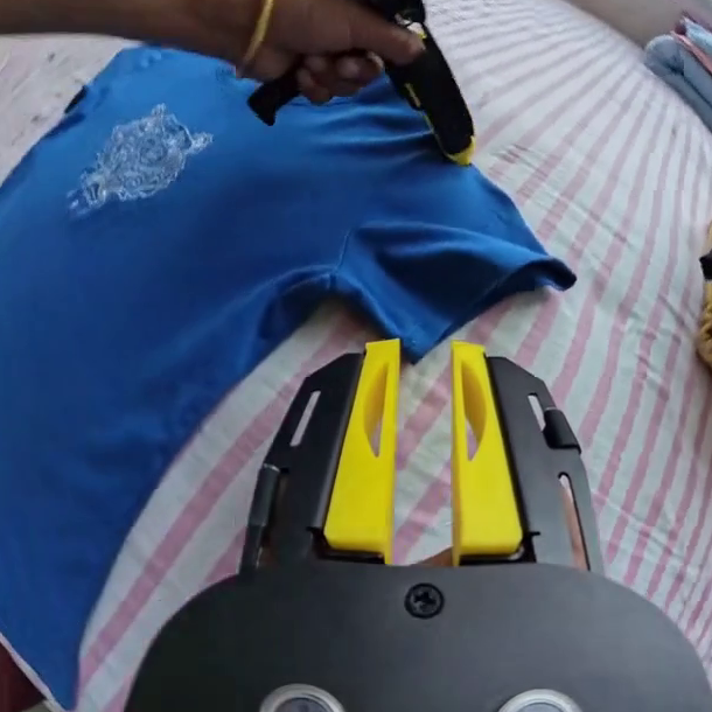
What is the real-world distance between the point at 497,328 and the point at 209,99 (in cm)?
34.0

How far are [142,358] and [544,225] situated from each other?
311mm

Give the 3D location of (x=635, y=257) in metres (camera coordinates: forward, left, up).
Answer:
(0.226, -0.261, 0.096)

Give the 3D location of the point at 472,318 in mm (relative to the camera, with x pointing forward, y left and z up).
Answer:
(200, -74, 25)

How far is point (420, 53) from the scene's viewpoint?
0.155 metres

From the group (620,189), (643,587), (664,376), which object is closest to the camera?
(643,587)

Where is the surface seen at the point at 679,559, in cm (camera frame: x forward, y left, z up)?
(14.6, -25.2, -17.5)

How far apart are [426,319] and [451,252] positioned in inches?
1.85

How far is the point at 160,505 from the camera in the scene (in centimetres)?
16.7

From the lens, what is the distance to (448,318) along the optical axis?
0.196 metres

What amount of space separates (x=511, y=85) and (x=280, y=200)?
332 mm

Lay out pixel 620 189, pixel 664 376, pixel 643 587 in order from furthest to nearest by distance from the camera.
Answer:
1. pixel 620 189
2. pixel 664 376
3. pixel 643 587

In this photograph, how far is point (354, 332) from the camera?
197mm

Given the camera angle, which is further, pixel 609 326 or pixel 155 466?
pixel 609 326

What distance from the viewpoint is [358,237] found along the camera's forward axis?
0.689 feet

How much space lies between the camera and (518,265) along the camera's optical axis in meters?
0.189

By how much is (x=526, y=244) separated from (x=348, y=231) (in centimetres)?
13.3

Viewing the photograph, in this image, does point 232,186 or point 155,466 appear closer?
point 155,466

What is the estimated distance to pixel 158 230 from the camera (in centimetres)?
20.7

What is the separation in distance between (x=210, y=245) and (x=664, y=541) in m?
0.402

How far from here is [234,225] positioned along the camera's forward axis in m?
0.210

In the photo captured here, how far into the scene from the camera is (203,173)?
22.3cm

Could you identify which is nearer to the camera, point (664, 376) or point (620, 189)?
point (664, 376)
